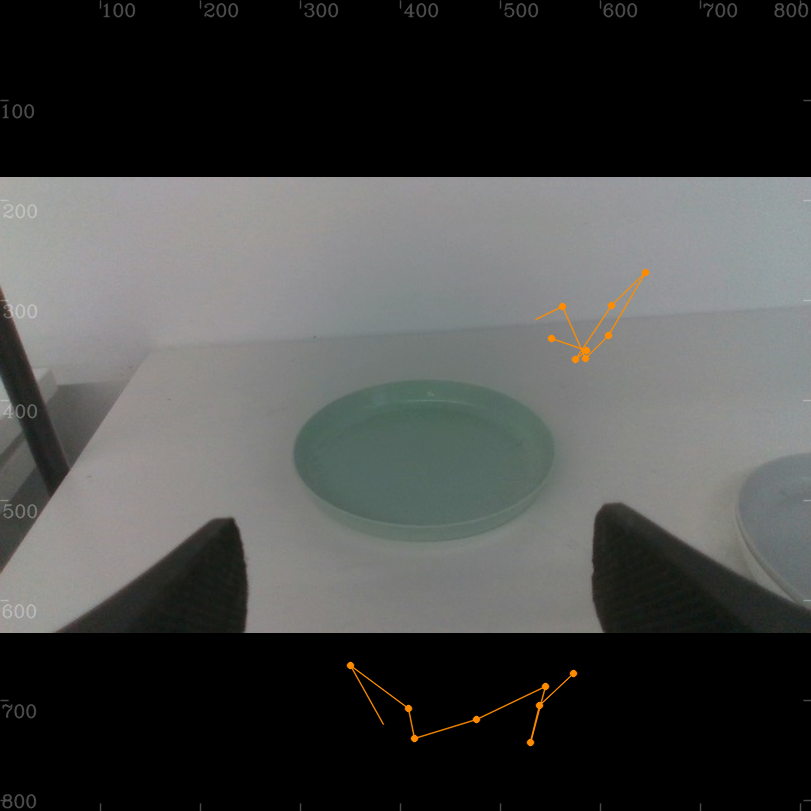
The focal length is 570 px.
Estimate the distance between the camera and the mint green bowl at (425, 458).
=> 0.420 m
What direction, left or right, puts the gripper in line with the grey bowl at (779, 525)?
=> Right
